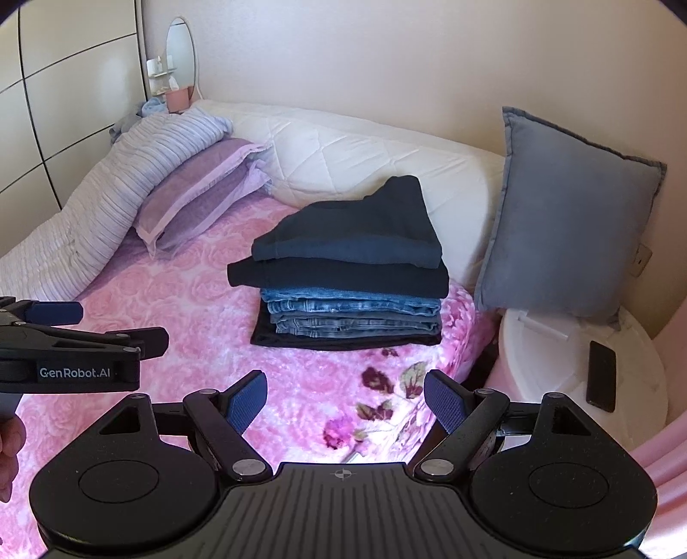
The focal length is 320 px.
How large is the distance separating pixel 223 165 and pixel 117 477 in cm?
104.1

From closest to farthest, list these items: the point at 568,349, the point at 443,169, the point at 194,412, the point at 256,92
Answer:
the point at 194,412
the point at 568,349
the point at 443,169
the point at 256,92

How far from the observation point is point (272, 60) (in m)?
0.942

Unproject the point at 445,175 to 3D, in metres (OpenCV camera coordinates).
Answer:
(0.242, -0.283, 0.680)

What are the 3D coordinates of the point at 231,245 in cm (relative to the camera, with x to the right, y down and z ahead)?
(-32.2, -14.5, 86.6)

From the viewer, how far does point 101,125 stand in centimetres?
141.8

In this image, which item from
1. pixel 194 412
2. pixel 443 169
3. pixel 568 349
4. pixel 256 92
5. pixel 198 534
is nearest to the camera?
pixel 198 534

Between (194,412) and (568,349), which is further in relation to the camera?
(568,349)

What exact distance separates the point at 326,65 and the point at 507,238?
30.93 inches

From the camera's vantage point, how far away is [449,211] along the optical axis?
698 mm

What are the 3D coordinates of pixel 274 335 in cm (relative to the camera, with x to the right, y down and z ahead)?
(-13.6, 8.0, 61.4)

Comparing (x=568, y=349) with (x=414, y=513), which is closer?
(x=414, y=513)

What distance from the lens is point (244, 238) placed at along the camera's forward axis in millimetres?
886

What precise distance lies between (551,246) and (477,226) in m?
0.186

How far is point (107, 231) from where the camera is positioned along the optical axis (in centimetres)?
76.8

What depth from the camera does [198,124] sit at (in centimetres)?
86.4

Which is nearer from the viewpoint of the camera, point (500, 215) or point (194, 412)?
point (194, 412)

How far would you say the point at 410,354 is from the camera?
0.586m

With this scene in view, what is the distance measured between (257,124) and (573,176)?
3.201 ft

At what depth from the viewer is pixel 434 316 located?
24.15 inches

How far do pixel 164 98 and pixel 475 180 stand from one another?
184.1 cm

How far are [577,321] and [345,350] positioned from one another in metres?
0.562

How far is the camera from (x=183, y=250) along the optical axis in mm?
863
